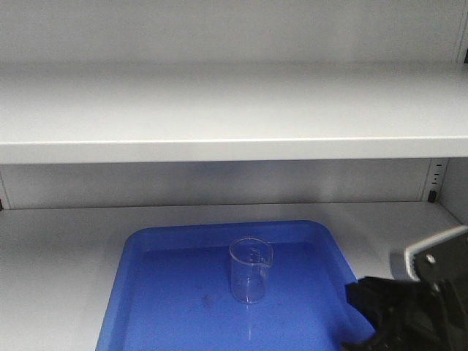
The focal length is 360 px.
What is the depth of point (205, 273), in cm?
54.9
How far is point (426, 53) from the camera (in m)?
0.629
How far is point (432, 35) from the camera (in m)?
0.614
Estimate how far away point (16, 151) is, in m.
0.287
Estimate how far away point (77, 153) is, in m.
0.292
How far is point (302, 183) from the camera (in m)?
0.729
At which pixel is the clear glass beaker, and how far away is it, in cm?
(248, 278), 52.6 cm
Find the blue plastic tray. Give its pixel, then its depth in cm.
(171, 287), 52.2 cm
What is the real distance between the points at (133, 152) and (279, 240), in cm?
37.8
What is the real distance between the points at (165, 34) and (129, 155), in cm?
37.9
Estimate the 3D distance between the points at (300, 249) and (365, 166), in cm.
24.1
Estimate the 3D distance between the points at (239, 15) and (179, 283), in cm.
43.6
